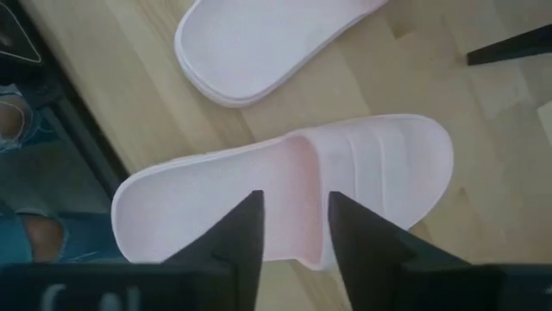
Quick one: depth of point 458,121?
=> About 9.7in.
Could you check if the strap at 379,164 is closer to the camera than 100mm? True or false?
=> False.
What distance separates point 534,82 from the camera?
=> About 9.9in.
